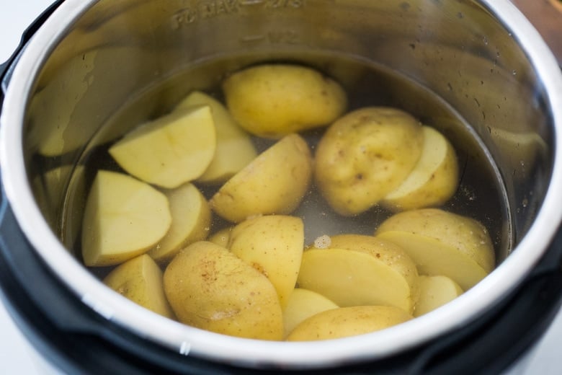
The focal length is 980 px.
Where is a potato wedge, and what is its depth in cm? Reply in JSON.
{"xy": [347, 321], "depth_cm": 37.9}
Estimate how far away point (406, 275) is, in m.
0.411
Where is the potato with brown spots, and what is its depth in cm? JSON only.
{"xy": [366, 157], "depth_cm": 45.8}
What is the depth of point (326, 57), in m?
0.507
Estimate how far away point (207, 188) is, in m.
0.463
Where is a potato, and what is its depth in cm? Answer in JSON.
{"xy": [283, 99], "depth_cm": 48.3}
